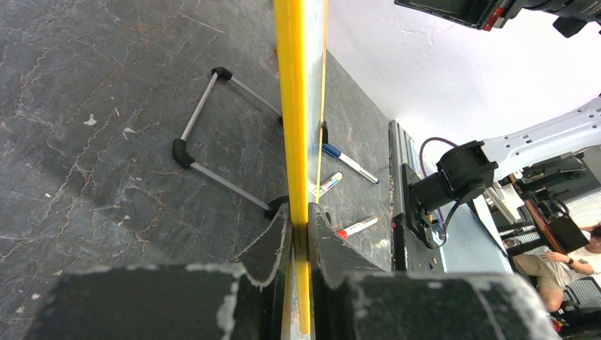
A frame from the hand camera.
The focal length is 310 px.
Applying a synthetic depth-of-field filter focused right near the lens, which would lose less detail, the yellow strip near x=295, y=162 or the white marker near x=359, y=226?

the yellow strip

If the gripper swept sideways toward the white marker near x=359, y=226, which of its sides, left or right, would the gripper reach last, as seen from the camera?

right

